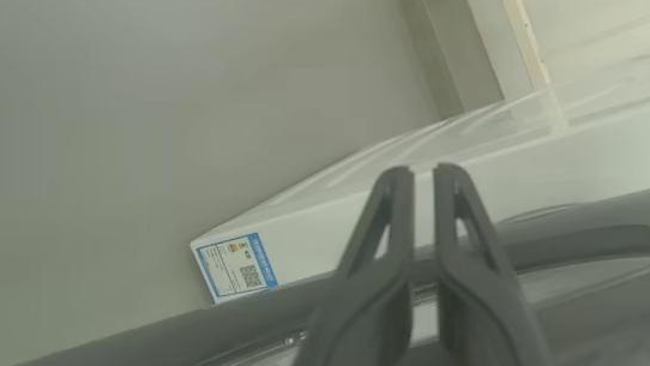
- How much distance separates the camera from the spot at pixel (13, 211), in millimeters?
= 667
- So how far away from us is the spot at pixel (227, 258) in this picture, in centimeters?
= 72.2
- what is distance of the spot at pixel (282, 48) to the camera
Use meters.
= 1.065
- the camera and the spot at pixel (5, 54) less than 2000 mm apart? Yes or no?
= yes
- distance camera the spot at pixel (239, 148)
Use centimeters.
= 92.7
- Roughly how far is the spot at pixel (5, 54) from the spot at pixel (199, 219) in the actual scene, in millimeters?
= 298
